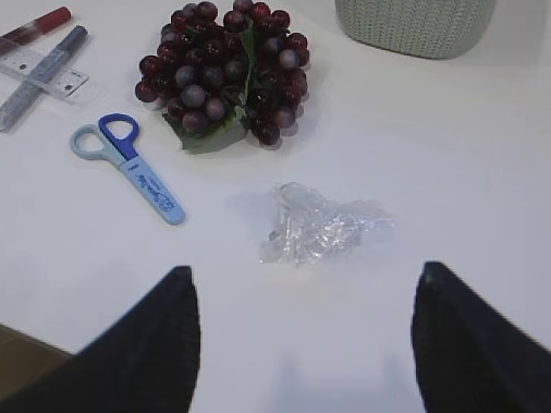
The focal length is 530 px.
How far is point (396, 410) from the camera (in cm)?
31.6
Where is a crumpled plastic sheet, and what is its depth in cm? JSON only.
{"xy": [318, 222], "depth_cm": 38.7}
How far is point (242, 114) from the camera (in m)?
0.424
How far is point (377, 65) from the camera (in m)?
0.503
